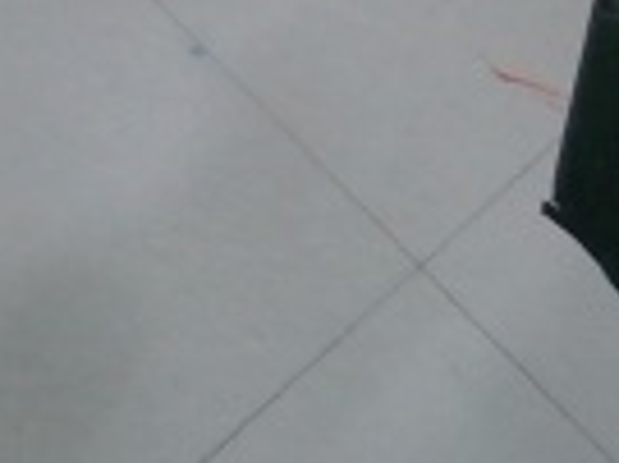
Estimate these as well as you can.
The estimated depth of the spot at 506,25 from the camera is 18.4 centimeters.
The distance between the lens and the spot at 176,158 is 15.5 centimeters.
Checking the spot at 171,295 against the spot at 543,190, the one with less depth is the spot at 171,295.
The camera sees the spot at 112,318 at a depth of 14.2 centimeters.
